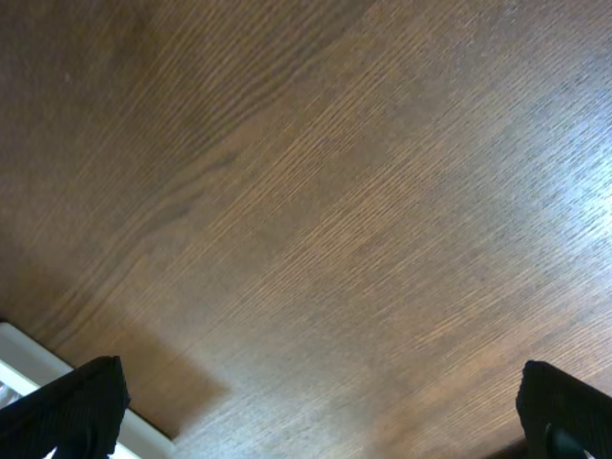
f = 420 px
Q: Straight-line distance, the surface at (606, 386) to the surface at (552, 208), in centimetres?
A: 15.2 cm.
Q: Straight-line distance, the surface at (459, 86) to the surface at (24, 43), in centimetres?
A: 26.1 cm.
Q: Straight-line distance, the surface at (335, 189) to the surface at (528, 77), in centimetres?
A: 12.5 cm.
Q: What depth would a depth sensor at the camera report for the surface at (459, 86), in centimetres?
A: 22.8 cm.
Q: Work out how far the surface at (24, 43) is from the camera's viewpoint. Give it in centimetres.
A: 25.5 cm.
